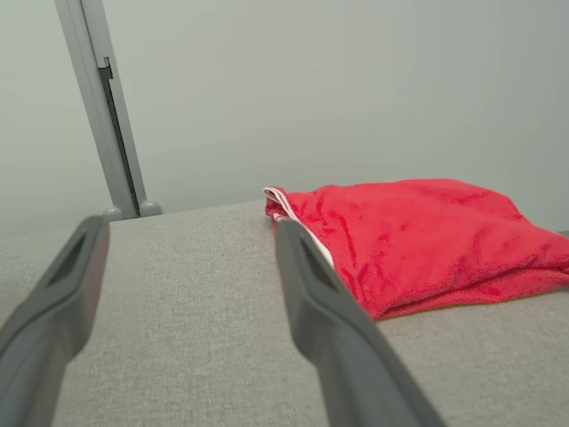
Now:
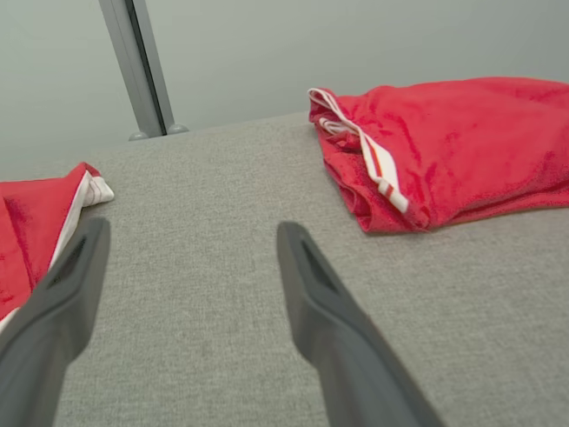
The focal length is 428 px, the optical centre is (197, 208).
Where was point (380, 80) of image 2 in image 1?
[336, 165]
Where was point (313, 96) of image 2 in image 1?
[267, 194]
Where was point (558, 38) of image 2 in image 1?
[491, 132]
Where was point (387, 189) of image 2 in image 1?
hidden
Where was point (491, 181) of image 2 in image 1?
[414, 281]
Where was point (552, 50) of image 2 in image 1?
[486, 142]
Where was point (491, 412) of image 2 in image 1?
out of view
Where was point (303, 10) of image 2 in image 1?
[265, 104]
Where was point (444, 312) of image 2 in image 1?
hidden
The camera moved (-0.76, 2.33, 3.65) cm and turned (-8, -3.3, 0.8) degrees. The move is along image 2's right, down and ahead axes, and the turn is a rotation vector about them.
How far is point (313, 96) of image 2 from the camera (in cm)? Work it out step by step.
In image 1: (267, 194)
Lens distortion: small
Corrected for the turn = (267, 194) rotated by (8, 3.3, -0.8) degrees = (293, 132)
Parallax in y = 132 - 96 = 36 px
Pixels from centre = 132 - 208 = -76 px
Depth = (focal length * move down - pixels from centre * move ahead) / parallax = (428 * 2.33 - (-76) * 3.65) / 36 = (997.24 - (-277.4)) / 36 = 1274.64 / 36 = 35.4 cm
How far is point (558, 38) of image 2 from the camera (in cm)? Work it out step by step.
In image 1: (491, 132)
Lens distortion: too large to triangulate
Depth by eye ~ 61.4 cm
